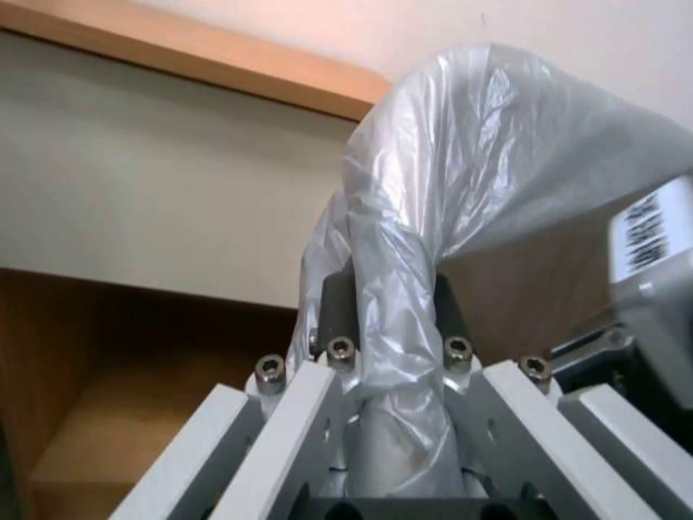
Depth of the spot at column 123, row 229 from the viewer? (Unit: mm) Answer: 293 mm
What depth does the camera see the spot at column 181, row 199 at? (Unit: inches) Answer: 11.5 in
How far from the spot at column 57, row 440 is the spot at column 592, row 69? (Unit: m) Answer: 0.936 m
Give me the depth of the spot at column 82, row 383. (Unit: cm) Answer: 46.7 cm
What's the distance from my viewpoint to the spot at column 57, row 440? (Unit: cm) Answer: 41.6 cm
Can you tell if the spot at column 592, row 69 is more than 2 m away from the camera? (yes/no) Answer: no
